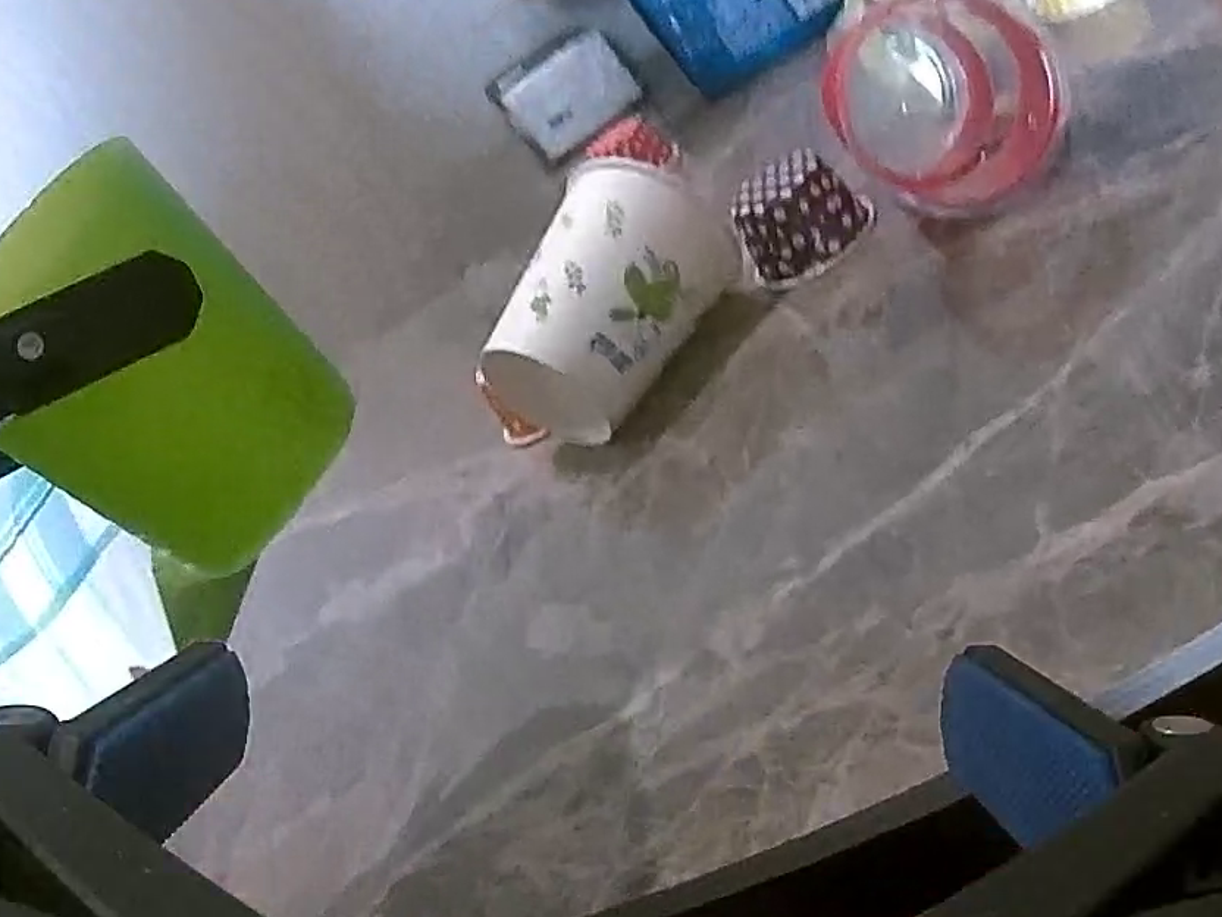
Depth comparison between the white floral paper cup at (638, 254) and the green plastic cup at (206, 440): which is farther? the white floral paper cup
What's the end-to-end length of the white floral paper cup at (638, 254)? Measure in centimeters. 9.9 cm
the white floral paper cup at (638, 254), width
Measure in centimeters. 5.7 cm
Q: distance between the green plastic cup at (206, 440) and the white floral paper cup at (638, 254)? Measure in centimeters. 18.2 cm
